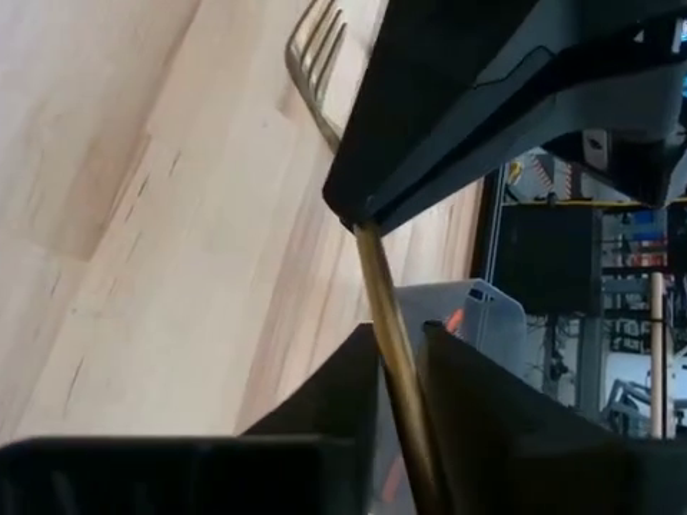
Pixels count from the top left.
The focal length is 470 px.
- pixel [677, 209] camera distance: 2.561 m
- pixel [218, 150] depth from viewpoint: 0.273 m
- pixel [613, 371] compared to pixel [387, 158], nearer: pixel [387, 158]
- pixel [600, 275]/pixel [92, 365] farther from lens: pixel [600, 275]
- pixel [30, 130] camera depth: 0.200 m
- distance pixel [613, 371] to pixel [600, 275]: 0.660 m
